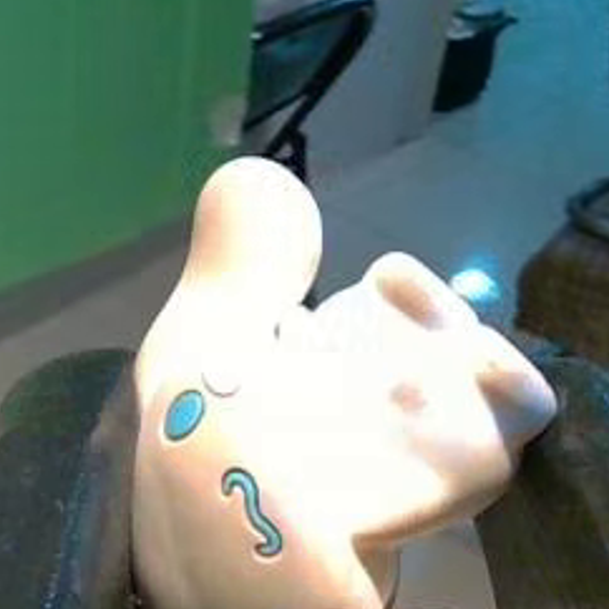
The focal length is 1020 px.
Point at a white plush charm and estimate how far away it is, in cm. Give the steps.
Location: (308, 439)
Edges: (138, 445), (506, 483)
Size in the image = √((506 − 138)² + (483 − 445)²) = 370 px
Physical size ≈ 3.1 cm
Distance = focal length × physical size ÷ size in the image = 1020 × 3.1 ÷ 370 = 8.5 cm
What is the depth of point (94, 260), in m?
0.792
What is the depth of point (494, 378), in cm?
8.5
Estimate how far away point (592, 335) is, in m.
1.155
